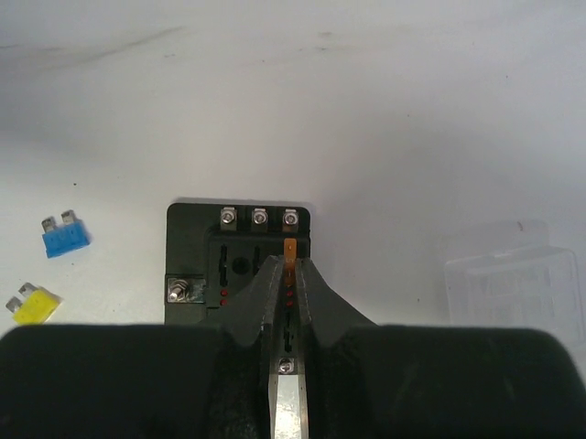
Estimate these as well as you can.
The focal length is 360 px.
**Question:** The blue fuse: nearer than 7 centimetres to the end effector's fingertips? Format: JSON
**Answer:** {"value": false}

